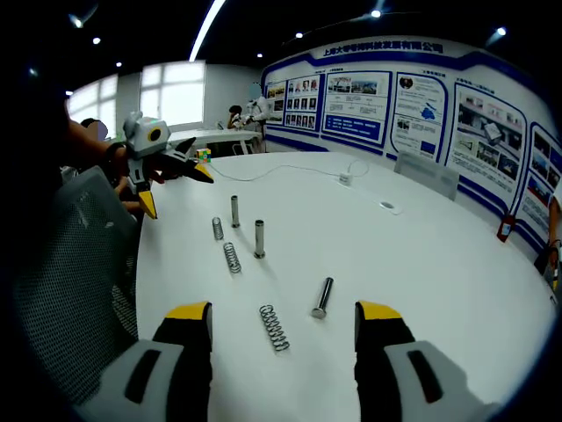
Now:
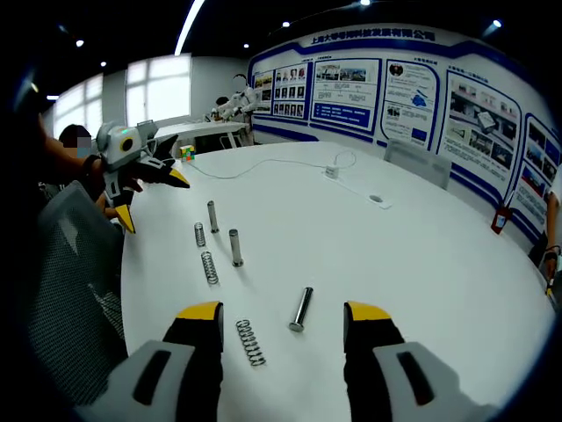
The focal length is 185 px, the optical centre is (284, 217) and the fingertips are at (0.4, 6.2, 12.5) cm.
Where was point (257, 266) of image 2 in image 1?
[277, 260]
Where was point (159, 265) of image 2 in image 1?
[178, 255]
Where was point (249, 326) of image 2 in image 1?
[273, 311]
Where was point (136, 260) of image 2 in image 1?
[154, 249]
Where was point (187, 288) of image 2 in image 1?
[207, 277]
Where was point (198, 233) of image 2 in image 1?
[216, 228]
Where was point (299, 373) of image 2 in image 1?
[320, 358]
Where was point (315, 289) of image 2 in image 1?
[335, 280]
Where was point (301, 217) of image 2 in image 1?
[318, 218]
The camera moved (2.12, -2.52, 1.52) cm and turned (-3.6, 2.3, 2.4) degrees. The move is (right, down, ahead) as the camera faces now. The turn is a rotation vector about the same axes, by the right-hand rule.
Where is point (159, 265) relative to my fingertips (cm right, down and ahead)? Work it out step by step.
Same point in image 1: (178, 255)
Lens distortion: too large to triangulate
Estimated depth ≈ 22.9 cm
Right of the camera ≈ -19.1 cm
Down from the camera ≈ 7.5 cm
Offset = (right, down, depth) - fingertips = (-19.1, 7.5, 22.9) - (0.4, 6.2, 12.5) = (-19.5, 1.3, 10.4) cm
Between the fingers? no
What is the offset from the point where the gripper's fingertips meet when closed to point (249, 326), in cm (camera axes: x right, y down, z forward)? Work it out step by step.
Same point in image 1: (273, 311)
Lens distortion: too large to triangulate
Estimated depth ≈ 17.6 cm
Right of the camera ≈ -3.8 cm
Down from the camera ≈ 12.1 cm
Offset = (right, down, depth) - fingertips = (-3.8, 12.1, 17.6) - (0.4, 6.2, 12.5) = (-4.2, 5.9, 5.1) cm
Between the fingers? no
